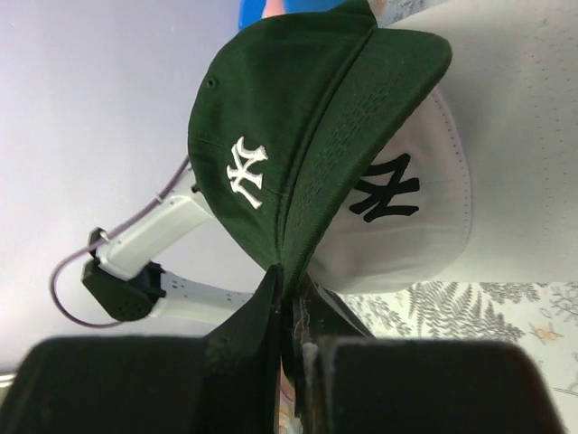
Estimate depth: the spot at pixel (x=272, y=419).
About 71 millimetres
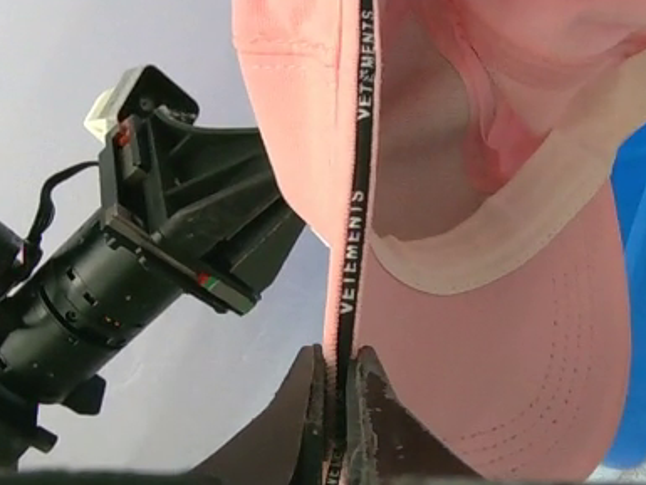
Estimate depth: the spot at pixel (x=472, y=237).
About 214 millimetres
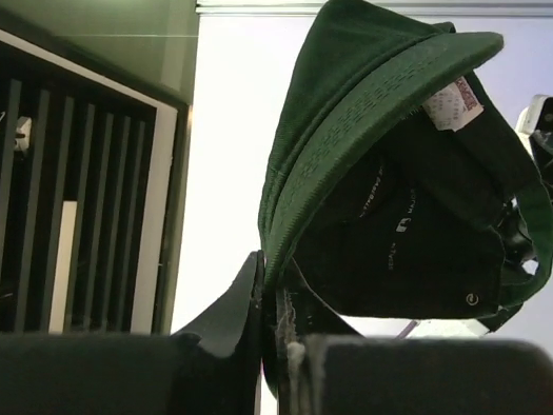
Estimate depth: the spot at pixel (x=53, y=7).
About 1546 millimetres
